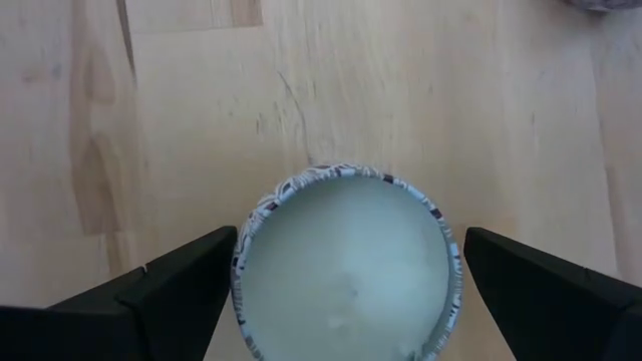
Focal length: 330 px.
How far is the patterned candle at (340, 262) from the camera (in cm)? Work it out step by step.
Actual size: about 7.3 cm
Edges: (232, 262), (460, 262)
Apparent size = 460 - 232 = 228 px
Distance = focal length * actual size / apparent size = 330 * 7.3 / 228 = 10.6 cm
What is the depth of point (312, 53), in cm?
11.8
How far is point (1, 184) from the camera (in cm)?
9.9
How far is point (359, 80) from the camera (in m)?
0.120
